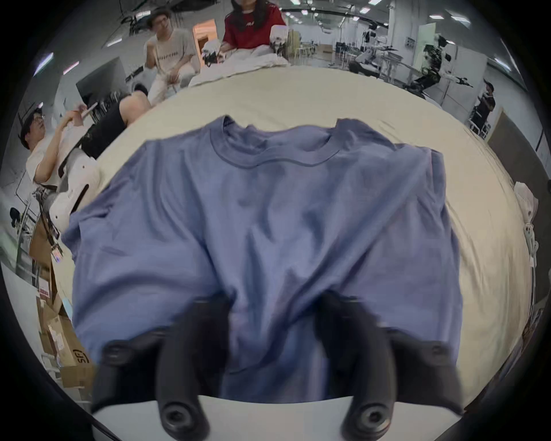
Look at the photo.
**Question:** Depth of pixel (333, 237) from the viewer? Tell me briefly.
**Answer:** Approximately 13.9 cm.

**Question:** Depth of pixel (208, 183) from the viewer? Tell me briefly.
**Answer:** Approximately 19.0 cm.

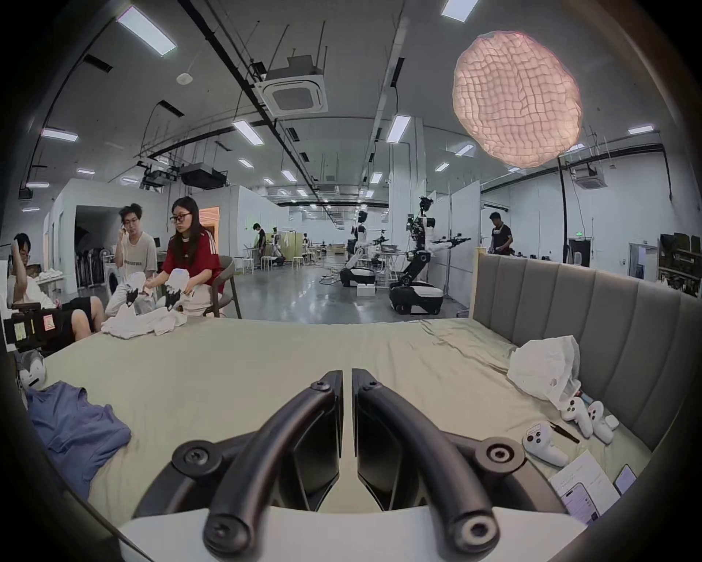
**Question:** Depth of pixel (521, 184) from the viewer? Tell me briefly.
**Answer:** Approximately 515.9 cm.

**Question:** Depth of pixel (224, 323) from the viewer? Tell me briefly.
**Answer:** Approximately 88.3 cm.

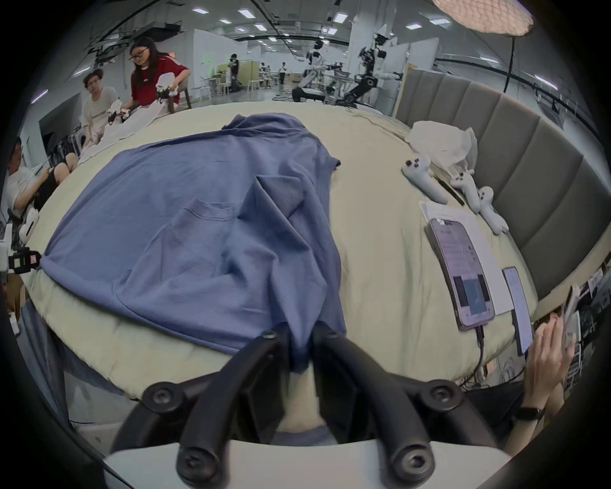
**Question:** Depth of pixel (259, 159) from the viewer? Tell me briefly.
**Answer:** Approximately 28.9 cm.

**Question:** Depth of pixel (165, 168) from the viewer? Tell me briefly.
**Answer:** Approximately 26.8 cm.

